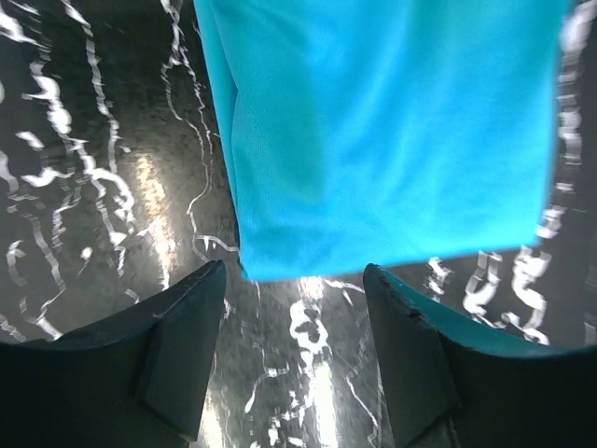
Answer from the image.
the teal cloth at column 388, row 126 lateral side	right
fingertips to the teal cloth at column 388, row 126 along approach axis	3 in
